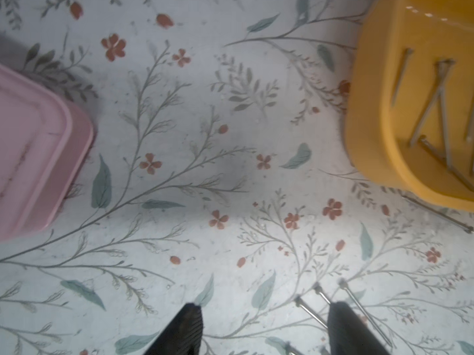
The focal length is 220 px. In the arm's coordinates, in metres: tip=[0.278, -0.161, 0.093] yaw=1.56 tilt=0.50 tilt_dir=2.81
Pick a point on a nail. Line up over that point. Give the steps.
Nail: pixel (468, 228)
Going straight down, the gripper lands at: (245, 257)
Gap right in the picture ≈ 0.199 m
Gap up in the picture ≈ 0.016 m
Picture right, in the arm's axes = (cos(yaw), sin(yaw)) = (cos(1.56), sin(1.56)) = (0.011, 1.000)
Picture up, in the arm's axes = (-sin(yaw), cos(yaw)) = (-1.000, 0.011)
Move = gap right × picture right + gap up × picture up = 0.199 × (0.011, 1.000) + 0.016 × (-1.000, 0.011) = (-0.014, 0.199) m
Target = tip + move = (0.278, -0.161) + (-0.014, 0.199) = (0.264, 0.038) m
Distance to move = √((-0.014)² + 0.199²) = 0.199 m
Lined up to begin with (within 0.02 m)? 0.199 ≥ 0.02, so no
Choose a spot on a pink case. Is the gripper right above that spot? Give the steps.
Pink case: pixel (19, 135)
Going straight down, the gripper lands at: (245, 257)
Gap right in the picture ≈ -0.128 m
Gap up in the picture ≈ 0.078 m
Picture right, in the arm's axes = (cos(yaw), sin(yaw)) = (cos(1.56), sin(1.56)) = (0.011, 1.000)
Picture up, in the arm's axes = (-sin(yaw), cos(yaw)) = (-1.000, 0.011)
Move = gap right × picture right + gap up × picture up = -0.128 × (0.011, 1.000) + 0.078 × (-1.000, 0.011) = (-0.079, -0.127) m
Target = tip + move = (0.278, -0.161) + (-0.079, -0.127) = (0.199, -0.288) m
Distance to move = √((-0.079)² + (-0.127)²) = 0.150 m
Lined up (within 0.02 m)? 0.150 ≥ 0.02, so no
